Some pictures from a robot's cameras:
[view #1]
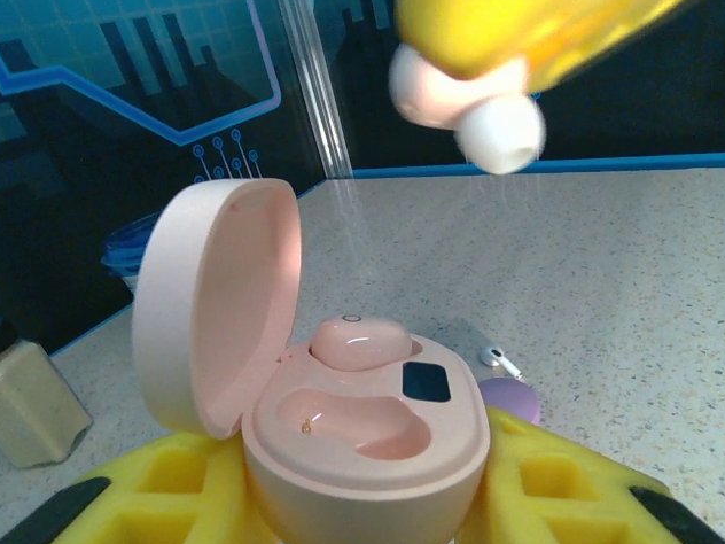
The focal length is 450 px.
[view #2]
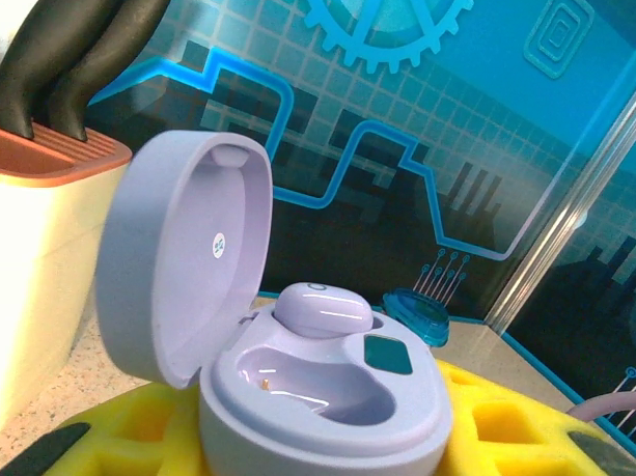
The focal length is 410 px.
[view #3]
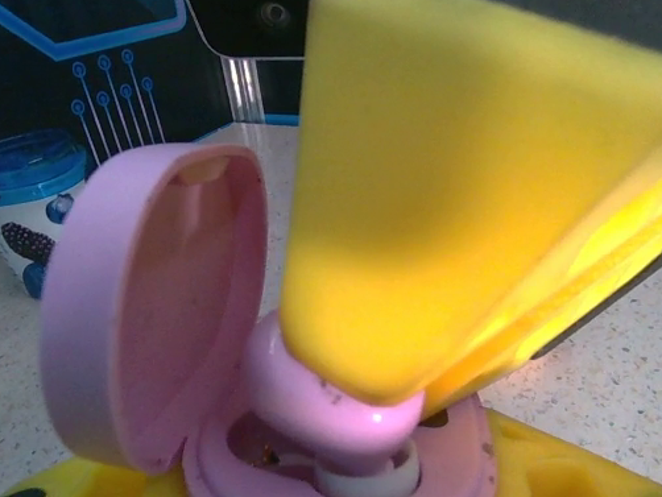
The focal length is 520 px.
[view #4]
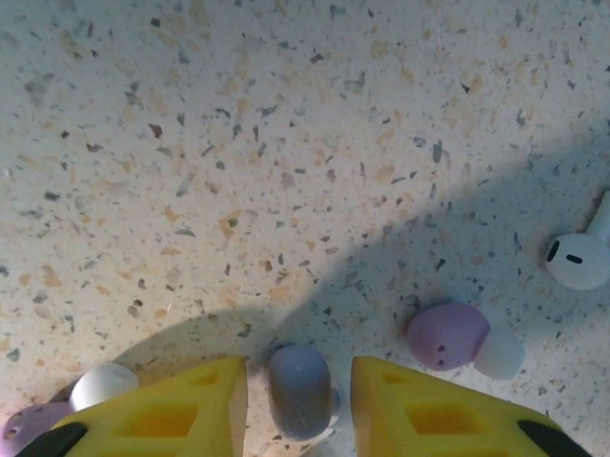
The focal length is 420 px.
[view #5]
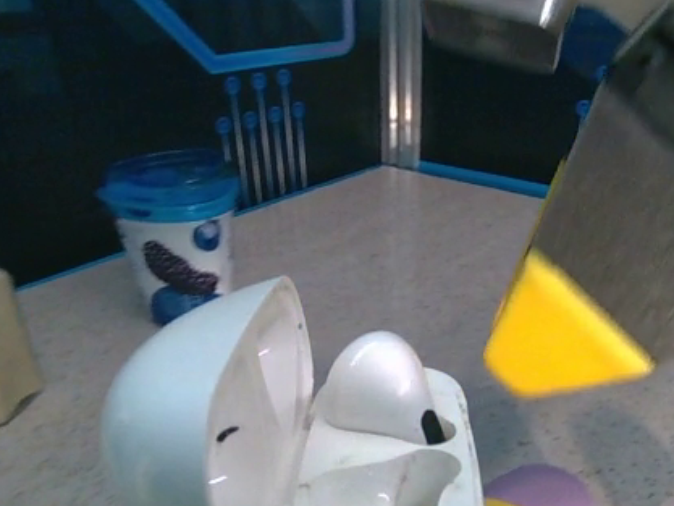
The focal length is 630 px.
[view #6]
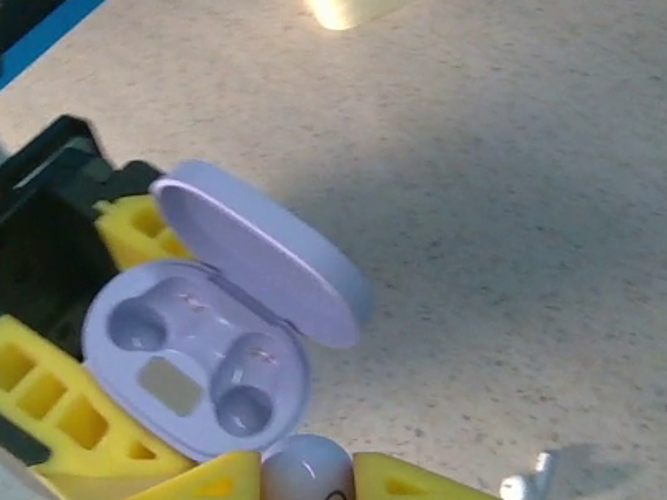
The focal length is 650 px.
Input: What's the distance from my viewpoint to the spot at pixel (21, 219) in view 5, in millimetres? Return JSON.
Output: {"value_mm": 565}
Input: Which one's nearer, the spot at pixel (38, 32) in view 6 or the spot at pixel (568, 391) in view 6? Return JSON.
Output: {"value": "spot at pixel (568, 391) in view 6"}
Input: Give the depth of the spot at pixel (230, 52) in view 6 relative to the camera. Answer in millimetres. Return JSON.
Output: {"value_mm": 557}
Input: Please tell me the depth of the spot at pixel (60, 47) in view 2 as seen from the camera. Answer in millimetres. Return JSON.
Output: {"value_mm": 256}
